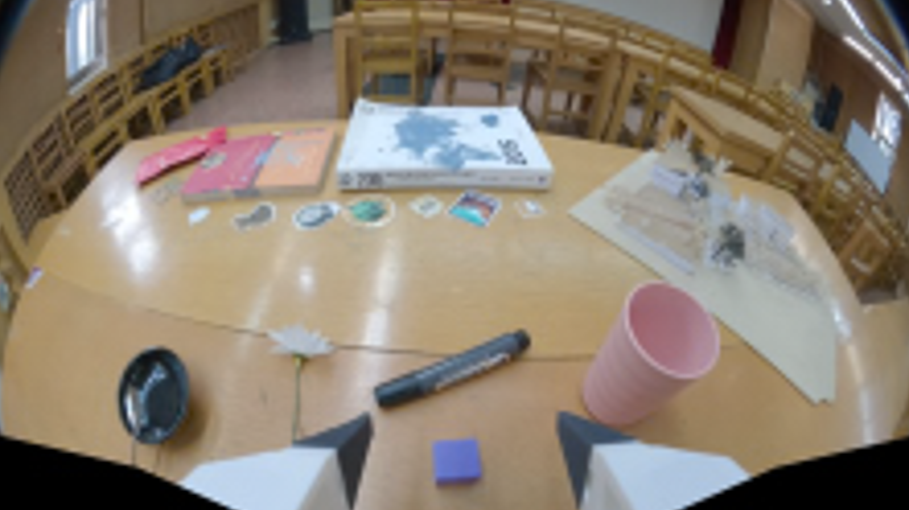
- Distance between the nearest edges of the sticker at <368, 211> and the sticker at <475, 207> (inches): 3
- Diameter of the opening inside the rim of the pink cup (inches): 3
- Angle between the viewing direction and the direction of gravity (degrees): 45
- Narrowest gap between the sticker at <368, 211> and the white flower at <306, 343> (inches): 6
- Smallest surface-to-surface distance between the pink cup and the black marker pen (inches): 2
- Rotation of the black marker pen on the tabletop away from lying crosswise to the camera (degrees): 25
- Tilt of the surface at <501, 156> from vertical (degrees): 88
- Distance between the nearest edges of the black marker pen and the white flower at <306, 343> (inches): 2
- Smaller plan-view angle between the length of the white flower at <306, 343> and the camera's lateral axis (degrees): 3
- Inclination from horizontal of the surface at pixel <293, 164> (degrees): 0
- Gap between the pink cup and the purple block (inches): 4
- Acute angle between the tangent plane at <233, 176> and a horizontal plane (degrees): 1
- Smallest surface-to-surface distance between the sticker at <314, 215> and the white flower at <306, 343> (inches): 6
